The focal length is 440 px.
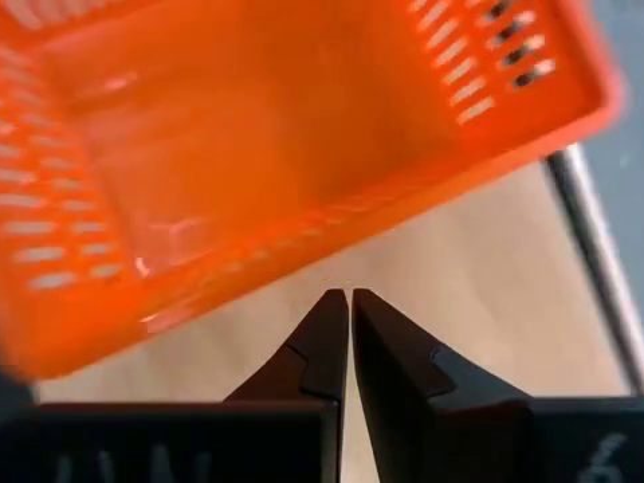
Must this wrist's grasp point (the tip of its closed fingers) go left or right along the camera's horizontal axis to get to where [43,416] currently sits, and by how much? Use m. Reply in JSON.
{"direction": "left", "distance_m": 0.032}

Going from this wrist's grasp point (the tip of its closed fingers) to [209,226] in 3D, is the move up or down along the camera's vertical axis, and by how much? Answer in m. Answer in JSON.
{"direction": "up", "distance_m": 0.024}

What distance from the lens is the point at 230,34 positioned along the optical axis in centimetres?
16.5

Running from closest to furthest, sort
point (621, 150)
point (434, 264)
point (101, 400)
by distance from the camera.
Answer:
point (101, 400), point (434, 264), point (621, 150)

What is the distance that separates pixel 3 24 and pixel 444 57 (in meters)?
0.15

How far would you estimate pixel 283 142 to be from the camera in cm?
16.6

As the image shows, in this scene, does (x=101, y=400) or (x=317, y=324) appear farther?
(x=101, y=400)

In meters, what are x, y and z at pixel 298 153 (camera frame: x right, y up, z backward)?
(-0.009, 0.033, -0.167)

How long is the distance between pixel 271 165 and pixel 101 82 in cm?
6.9

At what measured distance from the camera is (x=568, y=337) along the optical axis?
183mm

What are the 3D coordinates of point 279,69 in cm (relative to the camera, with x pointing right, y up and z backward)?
(-1.6, 6.6, -16.7)

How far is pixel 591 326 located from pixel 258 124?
16.2 cm

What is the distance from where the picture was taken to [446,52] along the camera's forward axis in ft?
0.54

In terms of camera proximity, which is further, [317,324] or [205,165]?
[205,165]

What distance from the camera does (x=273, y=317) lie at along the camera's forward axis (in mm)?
166

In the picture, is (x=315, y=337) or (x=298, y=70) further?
(x=298, y=70)

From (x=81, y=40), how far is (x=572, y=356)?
23.0 centimetres

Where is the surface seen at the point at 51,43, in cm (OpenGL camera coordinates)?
(-9.8, 7.2, -15.7)

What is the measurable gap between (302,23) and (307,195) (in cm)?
6.7

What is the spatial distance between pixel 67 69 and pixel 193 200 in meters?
0.07

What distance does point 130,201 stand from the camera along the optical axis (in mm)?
160

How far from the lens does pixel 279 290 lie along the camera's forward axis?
16.7 centimetres

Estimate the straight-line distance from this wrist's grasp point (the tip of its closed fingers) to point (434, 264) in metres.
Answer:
0.08

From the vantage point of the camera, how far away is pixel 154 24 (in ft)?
0.53

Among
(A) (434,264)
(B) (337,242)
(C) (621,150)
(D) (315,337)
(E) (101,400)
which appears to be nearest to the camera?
(D) (315,337)

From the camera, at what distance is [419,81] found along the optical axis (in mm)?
172

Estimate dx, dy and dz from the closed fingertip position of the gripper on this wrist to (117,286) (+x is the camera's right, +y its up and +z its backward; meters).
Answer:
(-0.077, 0.004, -0.034)
